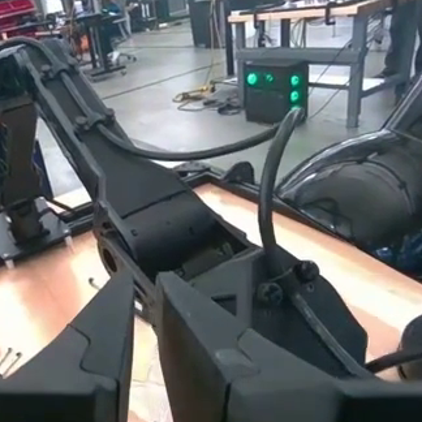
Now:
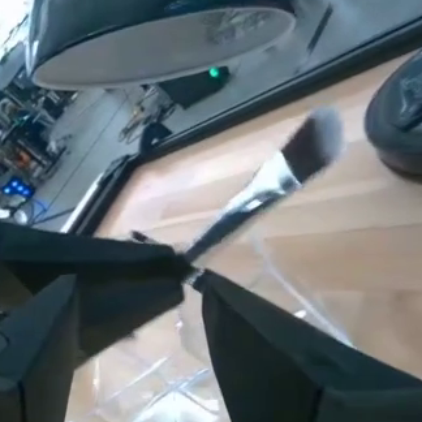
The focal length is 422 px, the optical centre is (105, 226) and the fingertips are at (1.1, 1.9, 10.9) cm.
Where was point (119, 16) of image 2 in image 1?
[363, 224]
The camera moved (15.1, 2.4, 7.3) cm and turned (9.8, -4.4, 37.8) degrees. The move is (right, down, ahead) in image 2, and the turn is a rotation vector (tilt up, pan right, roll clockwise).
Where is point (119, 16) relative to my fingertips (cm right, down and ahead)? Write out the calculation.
In image 1: (363, 224)
Lens distortion: small
With the camera's turn undone = (363, 224) rotated by (-9.8, 4.4, -37.8) degrees = (367, 119)
Shift in x = 367 - 119 = 248 px
Pixels from centre = 367 - 105 = 262 px
Depth = (focal length × move right - pixels from centre × move ahead) / shift = (422 × 15.1 - 262 × 7.3) / 248 = (6372.2 - 1912.6) / 248 = 4459.6 / 248 = 18.0 cm
Right of the camera = (x - centre x) × depth / focal length = (119 - 105) × 18.0 / 422 = 0.6 cm
Down from the camera = (y - centre y) × depth / focal length = (16 - 226) × 18.0 / 422 = -9.0 cm
From the fingertips = (right, down, depth) - fingertips = (0.6, -9.0, 18.0) - (1.1, 1.9, 10.9) = (-0.5, -10.9, 7.1) cm
Between the fingers? no
